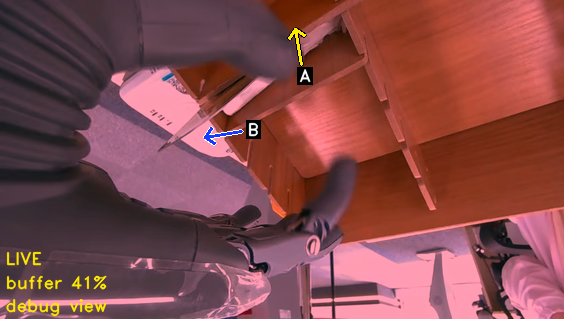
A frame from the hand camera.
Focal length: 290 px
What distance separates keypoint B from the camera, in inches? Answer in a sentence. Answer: It's about 11.1 inches away.
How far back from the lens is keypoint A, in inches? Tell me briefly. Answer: About 5.2 inches from the camera.
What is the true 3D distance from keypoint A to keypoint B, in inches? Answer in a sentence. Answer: My estimate is 6.9 inches.
